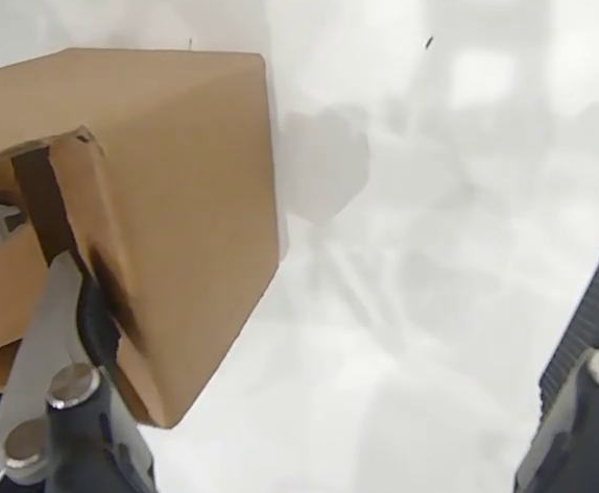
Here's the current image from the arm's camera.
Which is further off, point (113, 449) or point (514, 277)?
point (514, 277)
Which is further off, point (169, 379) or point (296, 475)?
point (296, 475)
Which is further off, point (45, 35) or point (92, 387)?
point (45, 35)
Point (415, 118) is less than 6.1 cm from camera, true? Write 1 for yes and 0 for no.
0
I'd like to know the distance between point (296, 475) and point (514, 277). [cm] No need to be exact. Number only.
16
